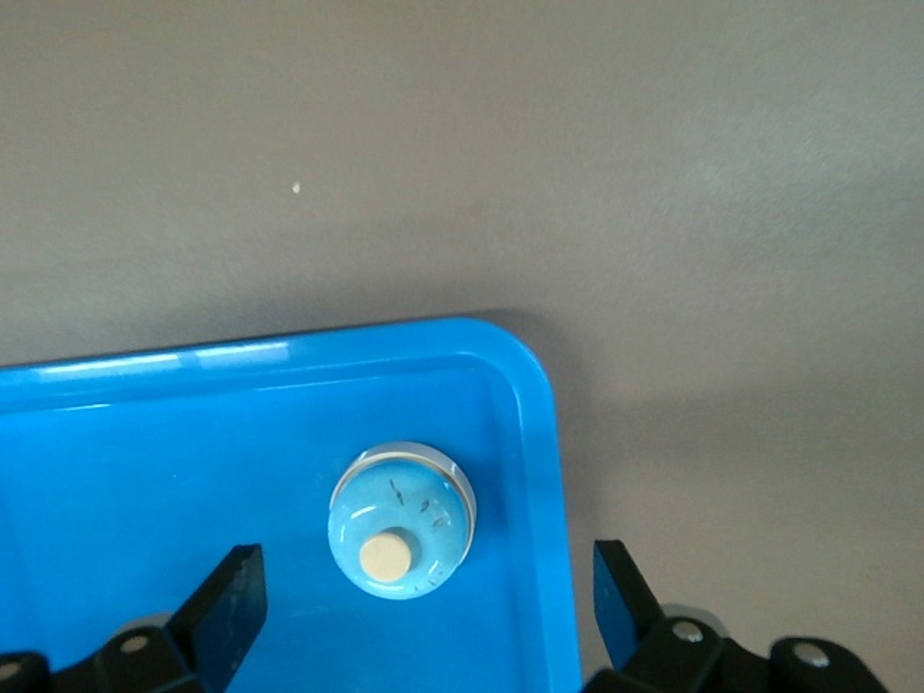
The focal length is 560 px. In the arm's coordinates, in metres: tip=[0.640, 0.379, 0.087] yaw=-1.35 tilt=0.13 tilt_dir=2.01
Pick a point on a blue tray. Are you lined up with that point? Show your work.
Blue tray: at (146, 462)
Going straight down, the gripper lands at: (463, 455)
Error right in the image ≈ -0.151 m
Error up in the image ≈ -0.008 m
Image right, in the arm's axes = (cos(yaw), sin(yaw)) = (cos(-1.35), sin(-1.35)) = (0.219, -0.976)
Image up, in the arm's axes = (-sin(yaw), cos(yaw)) = (0.976, 0.219)
Move = error right × image right + error up × image up = -0.151 × (0.219, -0.976) + (-0.008) × (0.976, 0.219) = (-0.041, 0.146) m
New position = tip + move = (0.640, 0.379) + (-0.041, 0.146) = (0.599, 0.525) m
Distance to move = √((-0.041)² + 0.146²) = 0.152 m
Lined up (within 0.02 m)? 0.152 ≥ 0.02, so no
